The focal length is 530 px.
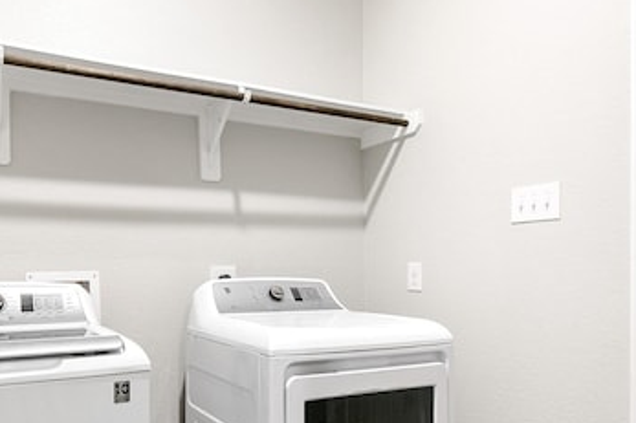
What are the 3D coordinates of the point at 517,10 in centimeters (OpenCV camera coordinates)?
(65, -67, 201)

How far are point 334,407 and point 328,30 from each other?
1.78 m

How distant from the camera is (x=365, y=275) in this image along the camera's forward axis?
2543mm

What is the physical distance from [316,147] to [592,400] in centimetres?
142

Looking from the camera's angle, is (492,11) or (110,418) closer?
(110,418)

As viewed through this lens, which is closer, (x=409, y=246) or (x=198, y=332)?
(x=198, y=332)

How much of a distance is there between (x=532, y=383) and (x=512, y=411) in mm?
133

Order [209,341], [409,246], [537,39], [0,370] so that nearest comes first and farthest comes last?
[0,370] < [209,341] < [537,39] < [409,246]

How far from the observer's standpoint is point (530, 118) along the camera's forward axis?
193cm

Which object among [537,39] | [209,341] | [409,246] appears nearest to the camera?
[209,341]

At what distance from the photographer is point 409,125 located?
7.66 feet

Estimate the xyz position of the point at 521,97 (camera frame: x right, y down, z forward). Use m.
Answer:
(0.66, -0.37, 1.97)

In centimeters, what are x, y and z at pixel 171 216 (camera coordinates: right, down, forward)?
(-58, 2, 202)

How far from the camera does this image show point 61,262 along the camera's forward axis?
1.75 m

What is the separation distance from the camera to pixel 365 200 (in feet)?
8.46

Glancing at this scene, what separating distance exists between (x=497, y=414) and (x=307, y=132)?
1366 mm

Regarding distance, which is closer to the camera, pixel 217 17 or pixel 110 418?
pixel 110 418

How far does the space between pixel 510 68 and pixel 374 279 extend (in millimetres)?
1008

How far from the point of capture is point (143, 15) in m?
2.04

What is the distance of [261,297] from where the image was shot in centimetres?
190

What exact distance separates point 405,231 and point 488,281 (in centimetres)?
44

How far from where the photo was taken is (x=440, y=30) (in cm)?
228

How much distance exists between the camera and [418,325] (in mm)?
1608
